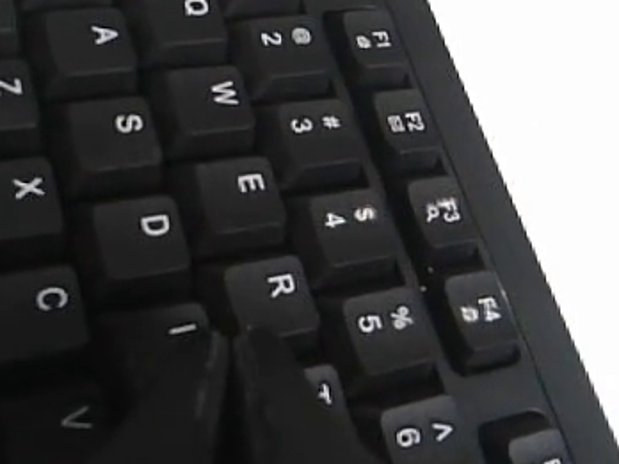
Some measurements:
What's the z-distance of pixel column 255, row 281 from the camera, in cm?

14.5 centimeters

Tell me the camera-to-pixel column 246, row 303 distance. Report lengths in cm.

14.3 centimeters

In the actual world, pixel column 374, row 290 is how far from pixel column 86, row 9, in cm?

7.1 centimeters

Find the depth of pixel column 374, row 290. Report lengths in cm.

15.4 centimeters

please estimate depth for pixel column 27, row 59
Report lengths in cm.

14.7 centimeters

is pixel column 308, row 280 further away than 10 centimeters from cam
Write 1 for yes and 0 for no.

1

